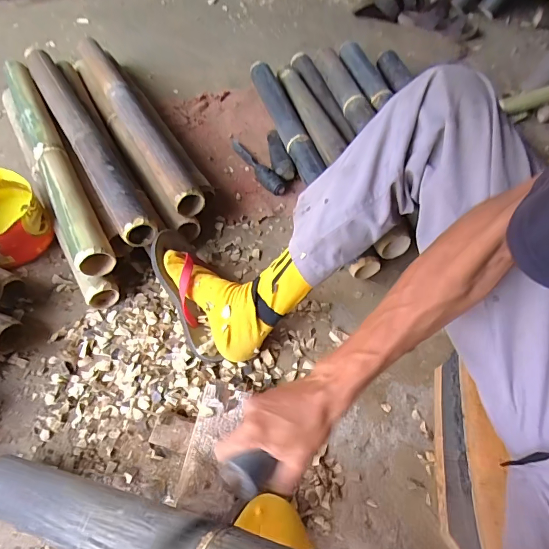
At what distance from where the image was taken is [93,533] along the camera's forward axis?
338 millimetres

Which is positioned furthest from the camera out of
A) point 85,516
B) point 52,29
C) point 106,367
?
point 52,29

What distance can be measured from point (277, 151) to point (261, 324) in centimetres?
45.3

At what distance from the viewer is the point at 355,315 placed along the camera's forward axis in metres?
0.664

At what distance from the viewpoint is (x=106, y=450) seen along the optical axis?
0.525 m

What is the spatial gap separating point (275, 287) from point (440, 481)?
34.0cm

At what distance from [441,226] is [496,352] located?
15.0cm

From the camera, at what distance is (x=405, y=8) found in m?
1.271

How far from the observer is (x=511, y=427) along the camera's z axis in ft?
1.240

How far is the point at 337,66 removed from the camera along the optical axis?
1.008m

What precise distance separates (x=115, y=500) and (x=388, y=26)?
1.504 meters

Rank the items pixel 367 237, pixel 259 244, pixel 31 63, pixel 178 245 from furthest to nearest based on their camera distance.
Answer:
1. pixel 31 63
2. pixel 259 244
3. pixel 178 245
4. pixel 367 237

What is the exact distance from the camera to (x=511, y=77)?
43.76 inches

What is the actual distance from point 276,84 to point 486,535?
0.973 metres

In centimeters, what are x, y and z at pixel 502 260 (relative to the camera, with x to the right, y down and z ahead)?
(20.0, -1.2, 33.7)

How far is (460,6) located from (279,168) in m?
0.874

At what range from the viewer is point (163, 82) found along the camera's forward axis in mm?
1098

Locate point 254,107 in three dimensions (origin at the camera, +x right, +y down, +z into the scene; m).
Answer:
(-0.051, -0.431, 0.996)

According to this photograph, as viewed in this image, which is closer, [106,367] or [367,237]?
[367,237]

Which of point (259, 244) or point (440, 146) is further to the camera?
point (259, 244)

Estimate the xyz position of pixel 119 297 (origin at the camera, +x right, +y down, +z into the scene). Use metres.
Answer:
(-0.258, 0.039, 0.640)

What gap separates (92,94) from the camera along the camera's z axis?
3.071 feet

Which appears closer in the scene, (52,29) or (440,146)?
(440,146)
